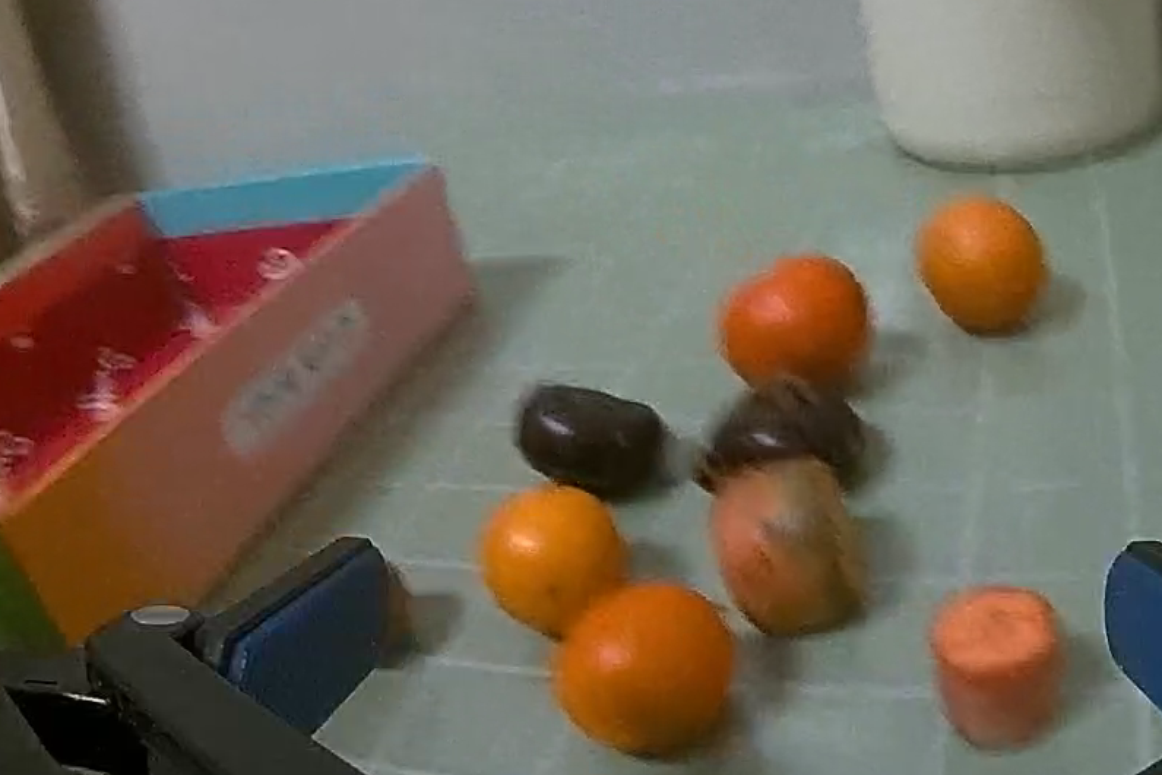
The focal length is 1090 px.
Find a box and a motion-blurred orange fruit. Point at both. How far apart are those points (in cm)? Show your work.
Box: pixel (221, 369), depth: about 26.8 cm
Motion-blurred orange fruit: pixel (643, 666), depth: about 17.9 cm
Offset in the image plane: about 12.9 cm
Depth offset = 26.8 - 17.9 = 8.9 cm
Straight-line distance = sqrt(offset in the image plane^2 + depth offset^2) = sqrt(12.9^2 + 8.9^2) = 15.7 cm
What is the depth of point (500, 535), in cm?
21.8
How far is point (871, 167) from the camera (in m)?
0.463
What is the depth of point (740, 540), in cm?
20.7
